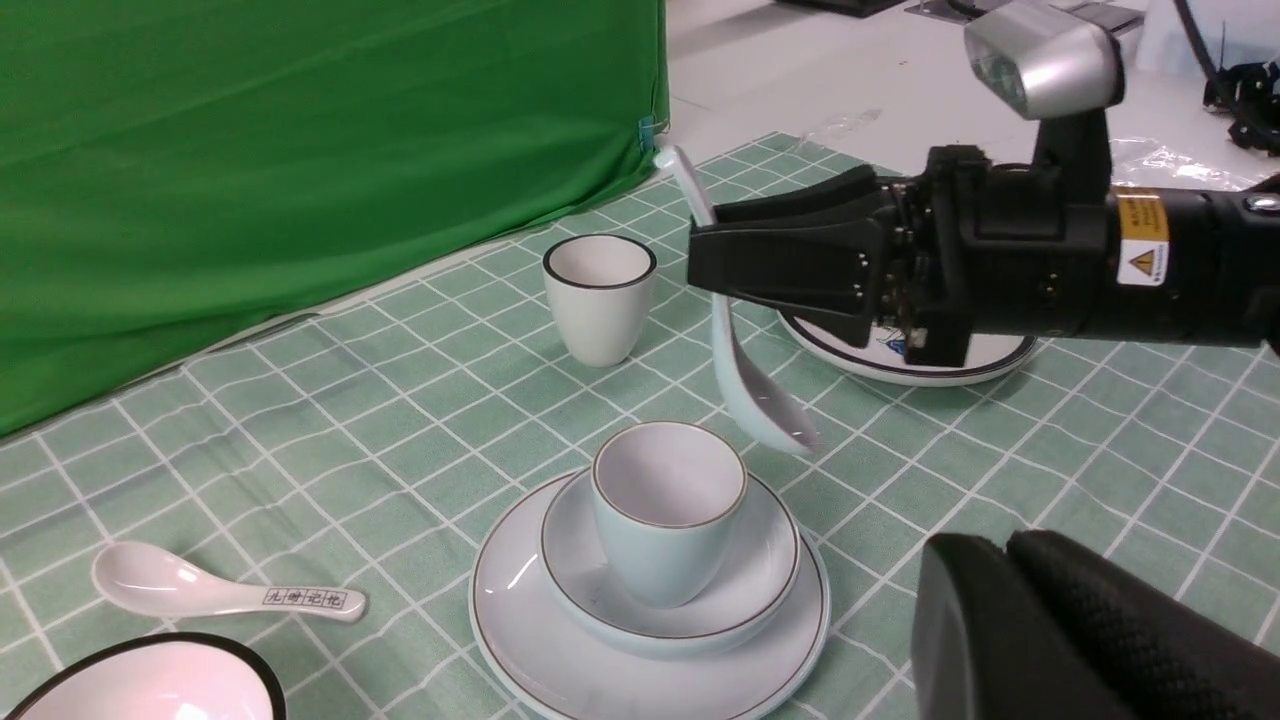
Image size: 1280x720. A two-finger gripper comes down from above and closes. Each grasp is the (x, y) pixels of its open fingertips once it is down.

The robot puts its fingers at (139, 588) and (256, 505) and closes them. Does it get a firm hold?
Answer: No

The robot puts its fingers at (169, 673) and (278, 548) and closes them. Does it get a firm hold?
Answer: No

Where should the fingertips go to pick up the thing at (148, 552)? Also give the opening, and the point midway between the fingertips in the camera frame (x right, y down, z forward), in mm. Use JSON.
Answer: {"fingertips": [[86, 652], [198, 529]], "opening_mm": 84, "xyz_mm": [-252, 110, 461]}

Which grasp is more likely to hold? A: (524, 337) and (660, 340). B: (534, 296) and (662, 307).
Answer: B

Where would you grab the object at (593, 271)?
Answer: [[533, 301], [663, 301]]

